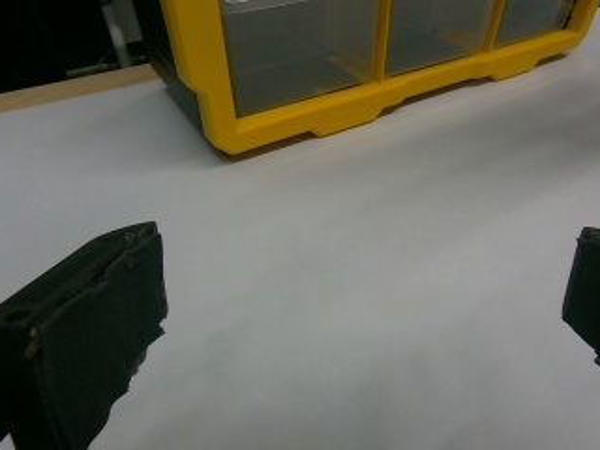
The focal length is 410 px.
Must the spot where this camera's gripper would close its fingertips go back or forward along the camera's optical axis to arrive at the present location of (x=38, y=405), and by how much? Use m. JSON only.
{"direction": "back", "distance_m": 0.053}

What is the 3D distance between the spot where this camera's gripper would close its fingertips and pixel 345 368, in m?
0.074

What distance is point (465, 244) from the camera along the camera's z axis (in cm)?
21.5

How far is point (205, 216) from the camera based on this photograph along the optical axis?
9.41 inches

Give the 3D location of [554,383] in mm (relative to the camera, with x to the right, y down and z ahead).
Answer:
(102, 64, 156)

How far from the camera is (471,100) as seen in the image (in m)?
0.338

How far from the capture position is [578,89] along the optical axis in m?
0.350

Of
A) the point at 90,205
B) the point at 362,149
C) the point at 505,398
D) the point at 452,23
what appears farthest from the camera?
the point at 452,23

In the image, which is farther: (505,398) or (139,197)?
(139,197)

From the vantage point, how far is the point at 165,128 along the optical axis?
1.027ft

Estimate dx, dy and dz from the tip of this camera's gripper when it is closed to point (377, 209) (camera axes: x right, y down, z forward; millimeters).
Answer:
(29, -17, 126)

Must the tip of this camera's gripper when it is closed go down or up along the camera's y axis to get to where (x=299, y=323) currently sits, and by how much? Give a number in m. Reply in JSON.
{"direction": "down", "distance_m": 0.037}

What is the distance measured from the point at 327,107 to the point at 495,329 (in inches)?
7.13

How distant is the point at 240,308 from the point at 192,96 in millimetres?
146

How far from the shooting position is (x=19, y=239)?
0.230m

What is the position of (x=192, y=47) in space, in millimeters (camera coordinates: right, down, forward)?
(-57, -94, 219)

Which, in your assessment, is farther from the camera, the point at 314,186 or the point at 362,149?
the point at 362,149

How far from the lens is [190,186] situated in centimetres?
26.0

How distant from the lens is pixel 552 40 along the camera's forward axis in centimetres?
37.4

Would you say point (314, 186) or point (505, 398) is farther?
point (314, 186)

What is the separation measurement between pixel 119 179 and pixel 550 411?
0.263 m

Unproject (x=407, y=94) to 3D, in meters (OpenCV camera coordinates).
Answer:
(0.086, -0.104, 0.319)

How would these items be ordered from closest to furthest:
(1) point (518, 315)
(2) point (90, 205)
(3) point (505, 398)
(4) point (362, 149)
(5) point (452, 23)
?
(3) point (505, 398)
(1) point (518, 315)
(2) point (90, 205)
(4) point (362, 149)
(5) point (452, 23)

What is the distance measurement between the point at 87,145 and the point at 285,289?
7.75 inches

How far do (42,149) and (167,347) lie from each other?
203mm

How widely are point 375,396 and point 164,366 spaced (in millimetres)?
87

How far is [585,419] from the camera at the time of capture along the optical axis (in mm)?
146
